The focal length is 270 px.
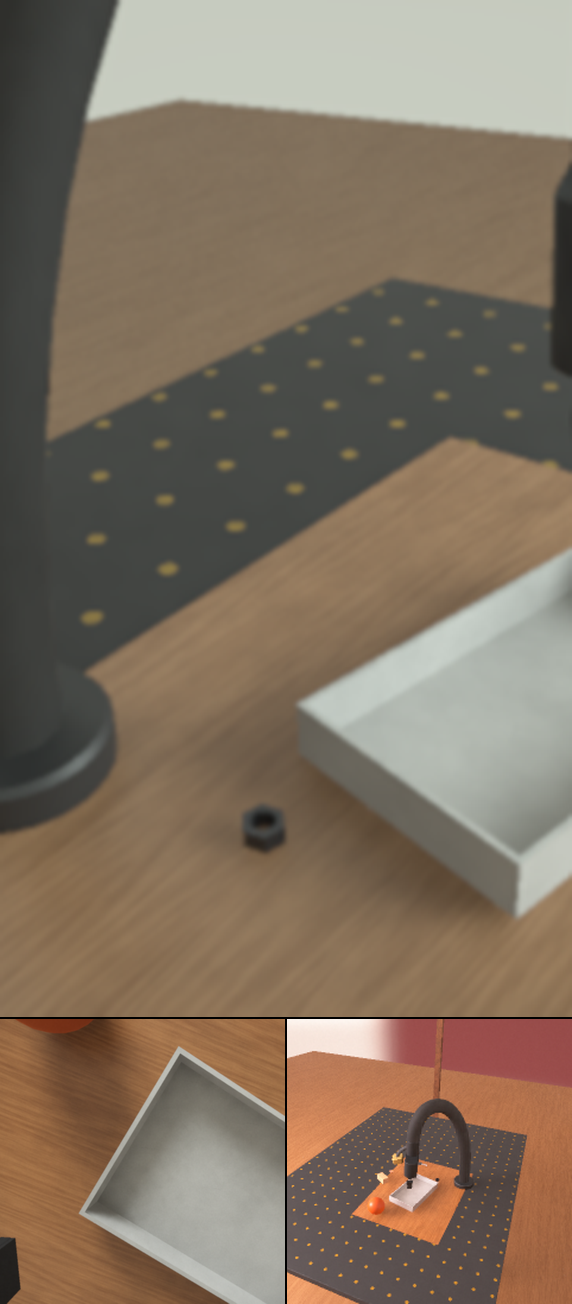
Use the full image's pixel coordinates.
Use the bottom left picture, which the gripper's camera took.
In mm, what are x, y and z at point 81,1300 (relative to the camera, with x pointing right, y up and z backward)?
(-45, -106, -218)

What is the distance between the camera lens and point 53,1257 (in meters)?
0.216

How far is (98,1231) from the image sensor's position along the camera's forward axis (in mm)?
207

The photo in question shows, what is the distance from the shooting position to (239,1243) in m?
0.188

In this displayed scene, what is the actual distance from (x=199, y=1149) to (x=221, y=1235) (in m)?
0.064

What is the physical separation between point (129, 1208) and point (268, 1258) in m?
0.106

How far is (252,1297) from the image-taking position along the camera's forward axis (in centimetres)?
18.8

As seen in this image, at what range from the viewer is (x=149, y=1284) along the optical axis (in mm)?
207

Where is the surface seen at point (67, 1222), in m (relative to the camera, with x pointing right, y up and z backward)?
(-0.053, -0.045, -0.210)

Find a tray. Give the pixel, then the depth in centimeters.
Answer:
(247, 1196), 18.2 centimeters

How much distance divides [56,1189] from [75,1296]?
0.274 ft

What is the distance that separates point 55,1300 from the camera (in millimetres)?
221

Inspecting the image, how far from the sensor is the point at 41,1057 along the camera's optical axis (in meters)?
0.195

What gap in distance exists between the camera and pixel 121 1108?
19.1 centimetres

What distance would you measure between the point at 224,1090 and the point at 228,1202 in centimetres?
7.7
